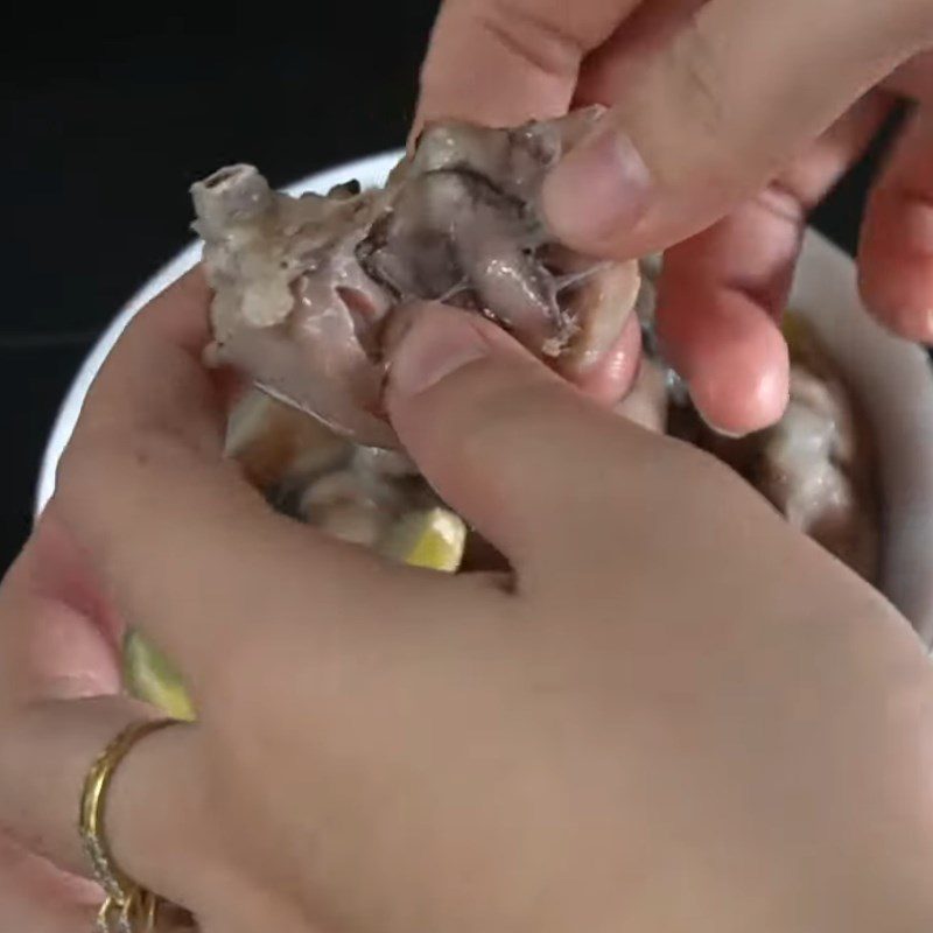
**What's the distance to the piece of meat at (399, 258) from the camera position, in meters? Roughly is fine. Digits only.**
0.32

